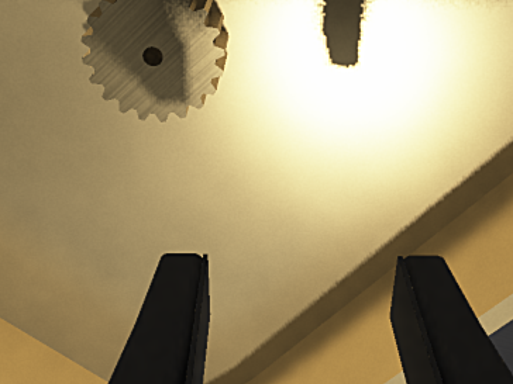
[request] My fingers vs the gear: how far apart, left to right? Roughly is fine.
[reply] Left: 4 cm
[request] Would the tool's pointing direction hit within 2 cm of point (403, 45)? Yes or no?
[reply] No
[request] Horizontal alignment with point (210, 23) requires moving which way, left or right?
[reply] Left
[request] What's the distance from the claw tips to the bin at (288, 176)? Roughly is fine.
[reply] 9 cm
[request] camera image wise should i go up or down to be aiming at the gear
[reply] Up
